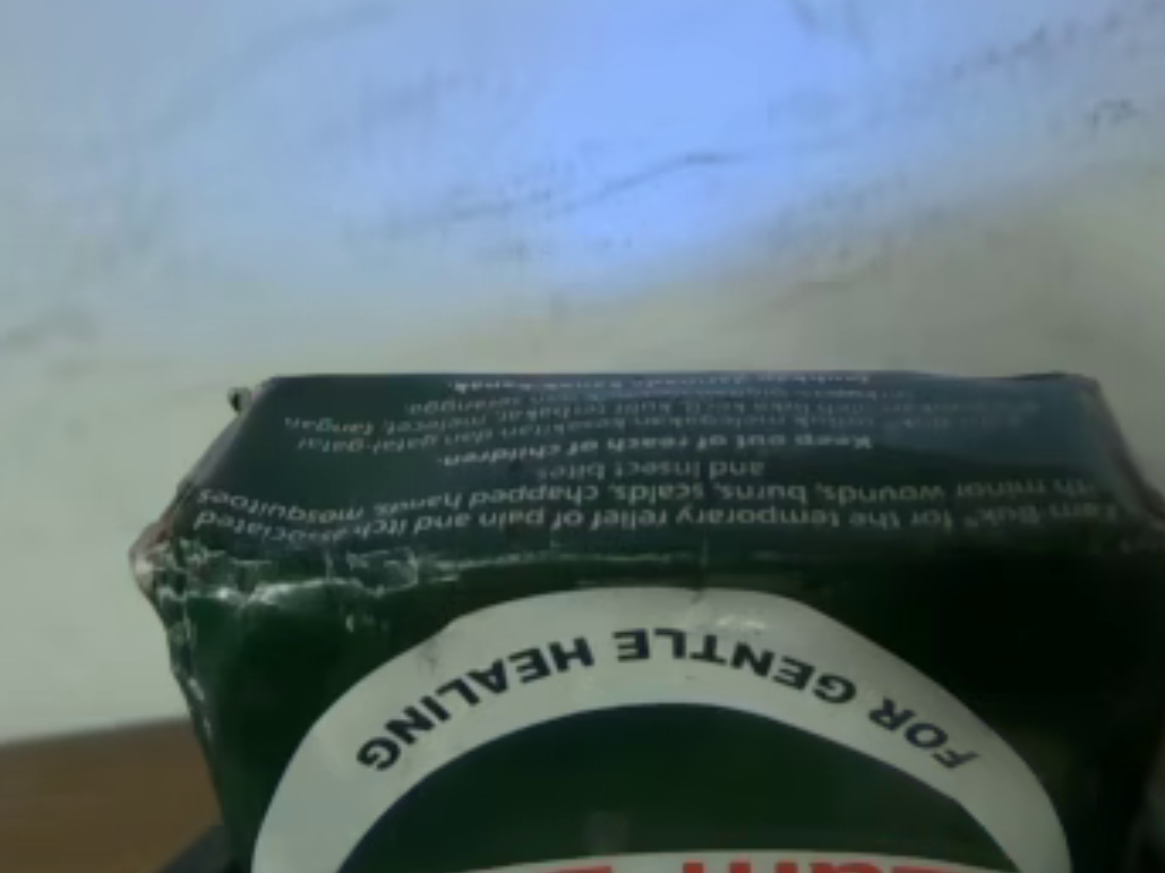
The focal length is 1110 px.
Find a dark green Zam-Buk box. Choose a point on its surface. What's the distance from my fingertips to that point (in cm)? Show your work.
Where the fingertips would meet: pixel (647, 858), depth ≈ 9.5 cm
Dark green Zam-Buk box: pixel (684, 657), depth ≈ 6.4 cm
Ahead = object depth − fingertip depth = 6.4 − 9.5 = -3.1 cm
Right of the fingertips ≈ 0.2 cm
Down from the fingertips ≈ -2.3 cm
Total distance = √(ahead² + right² + down²) = √((-3.1)² + 0.2² + (-2.3)²) = 3.9 cm
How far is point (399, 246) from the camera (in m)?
0.214
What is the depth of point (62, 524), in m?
0.288
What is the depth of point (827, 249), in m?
0.206
